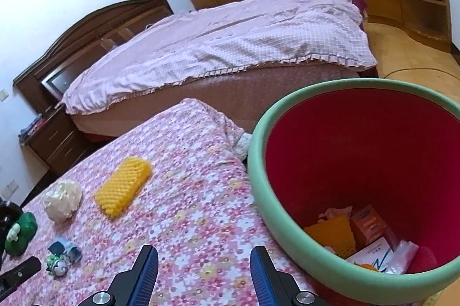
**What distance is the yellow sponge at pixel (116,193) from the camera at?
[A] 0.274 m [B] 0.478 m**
[A]

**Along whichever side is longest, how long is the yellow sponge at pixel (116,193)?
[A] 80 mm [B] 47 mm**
[A]

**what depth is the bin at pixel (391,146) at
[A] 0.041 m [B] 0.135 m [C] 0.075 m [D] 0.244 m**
[D]

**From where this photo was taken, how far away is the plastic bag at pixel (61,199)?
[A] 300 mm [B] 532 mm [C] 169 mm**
[A]

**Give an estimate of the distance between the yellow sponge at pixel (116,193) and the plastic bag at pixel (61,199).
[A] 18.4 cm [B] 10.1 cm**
[B]

